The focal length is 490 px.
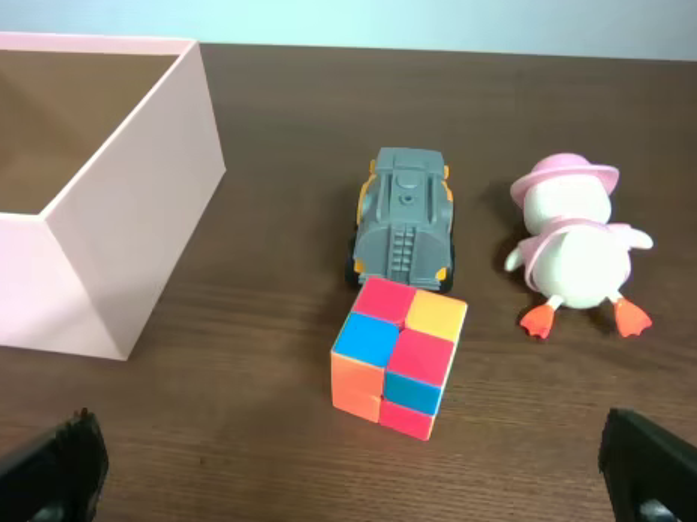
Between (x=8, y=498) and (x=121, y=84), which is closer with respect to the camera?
(x=8, y=498)

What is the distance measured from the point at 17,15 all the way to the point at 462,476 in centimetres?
70.7

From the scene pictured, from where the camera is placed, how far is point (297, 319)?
28.5 centimetres

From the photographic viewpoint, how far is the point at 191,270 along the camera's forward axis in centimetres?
31.4

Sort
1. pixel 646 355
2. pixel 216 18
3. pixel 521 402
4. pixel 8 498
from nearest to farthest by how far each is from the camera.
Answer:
pixel 8 498, pixel 521 402, pixel 646 355, pixel 216 18

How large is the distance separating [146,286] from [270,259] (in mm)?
79

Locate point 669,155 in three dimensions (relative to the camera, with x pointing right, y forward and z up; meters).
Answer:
(0.270, 0.412, 0.089)

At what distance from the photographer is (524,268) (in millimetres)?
316

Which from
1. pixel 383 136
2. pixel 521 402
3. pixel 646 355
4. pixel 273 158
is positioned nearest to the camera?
pixel 521 402

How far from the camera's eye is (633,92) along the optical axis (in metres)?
0.494

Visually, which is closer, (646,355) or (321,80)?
(646,355)

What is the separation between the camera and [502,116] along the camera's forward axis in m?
0.458

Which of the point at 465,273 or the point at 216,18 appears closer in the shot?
the point at 465,273

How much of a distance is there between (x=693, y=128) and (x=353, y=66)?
13.15 inches

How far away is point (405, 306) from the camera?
0.228 m

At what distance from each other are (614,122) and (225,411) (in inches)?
16.66

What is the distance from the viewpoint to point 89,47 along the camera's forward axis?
330 mm

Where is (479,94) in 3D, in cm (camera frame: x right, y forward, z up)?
(13.1, 49.1, 16.8)

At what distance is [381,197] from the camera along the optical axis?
25.9cm

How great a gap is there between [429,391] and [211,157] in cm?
24.6

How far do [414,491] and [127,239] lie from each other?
18.7cm

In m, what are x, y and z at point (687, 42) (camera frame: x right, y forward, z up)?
(0.372, 0.537, 0.240)

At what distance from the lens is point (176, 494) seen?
0.215 meters
